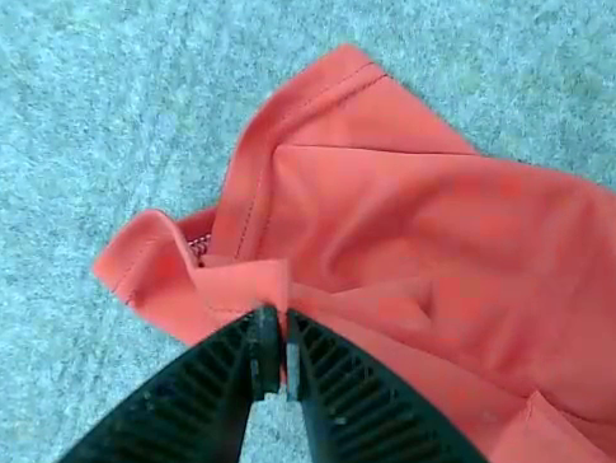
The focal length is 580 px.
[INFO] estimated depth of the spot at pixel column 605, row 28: 23.0 cm
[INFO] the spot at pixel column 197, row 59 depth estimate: 22.3 cm
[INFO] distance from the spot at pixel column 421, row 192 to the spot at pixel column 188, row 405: 12.6 cm
